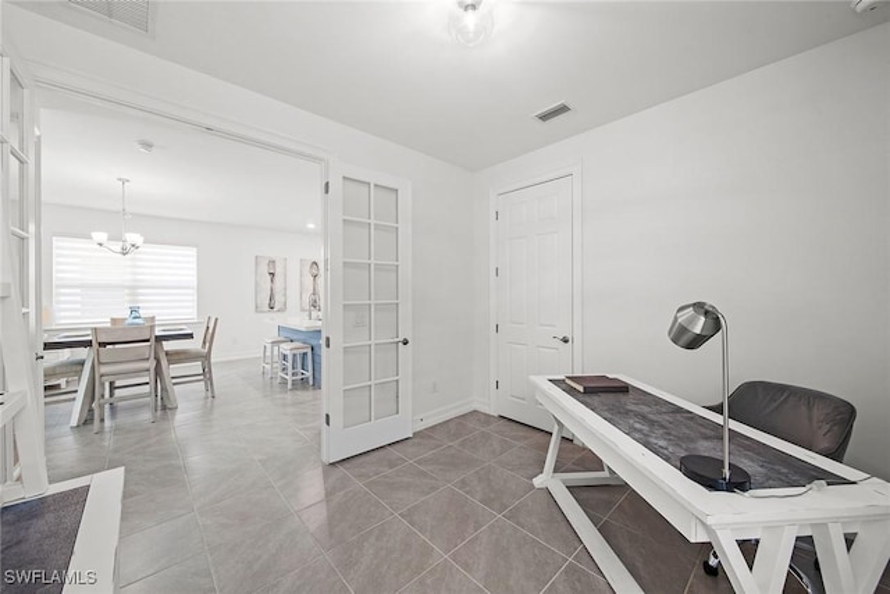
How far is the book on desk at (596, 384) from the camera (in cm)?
198.3
